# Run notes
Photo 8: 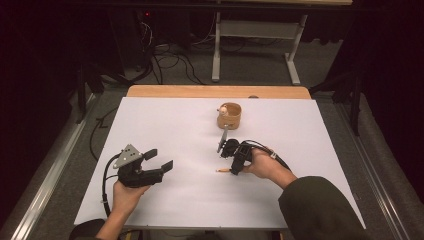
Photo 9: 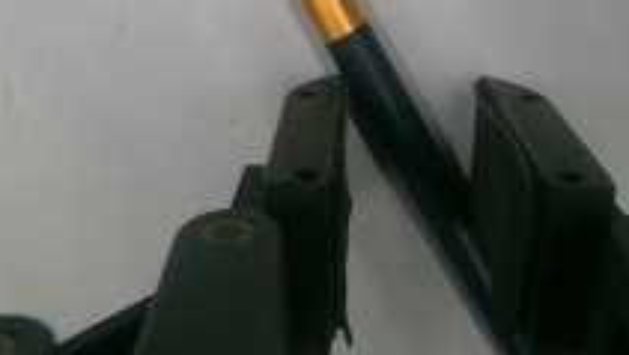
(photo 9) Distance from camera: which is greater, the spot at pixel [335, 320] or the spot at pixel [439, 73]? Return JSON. {"answer": "spot at pixel [439, 73]"}
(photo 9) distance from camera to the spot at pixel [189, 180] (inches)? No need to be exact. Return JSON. {"answer_in": 4}
